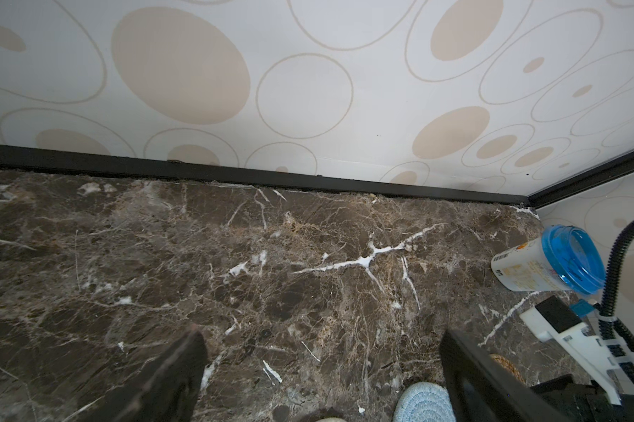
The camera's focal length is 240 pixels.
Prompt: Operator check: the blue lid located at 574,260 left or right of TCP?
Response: I'm going with right.

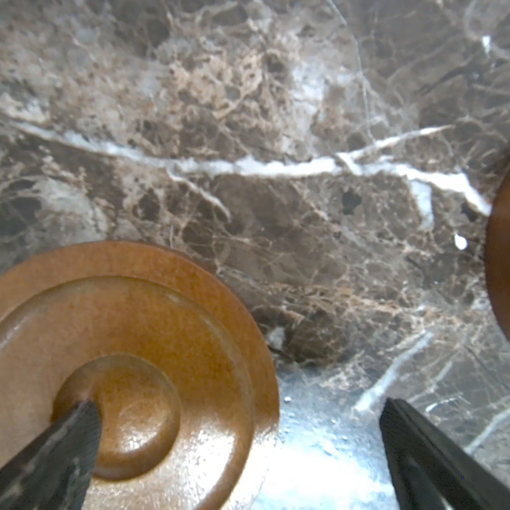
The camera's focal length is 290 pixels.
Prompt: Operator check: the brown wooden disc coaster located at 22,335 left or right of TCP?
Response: I'm going with left.

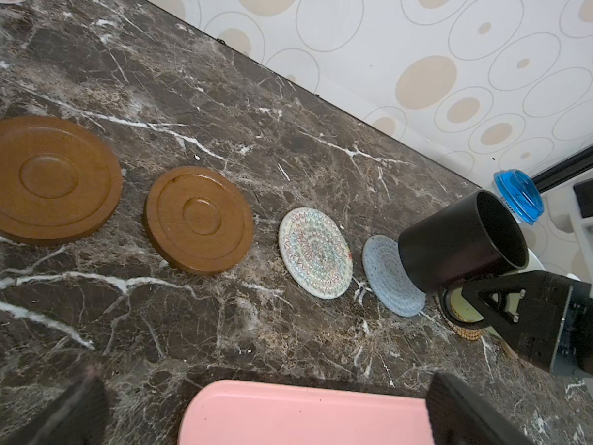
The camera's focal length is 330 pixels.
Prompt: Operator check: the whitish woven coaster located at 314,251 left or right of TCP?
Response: I'm going with right.

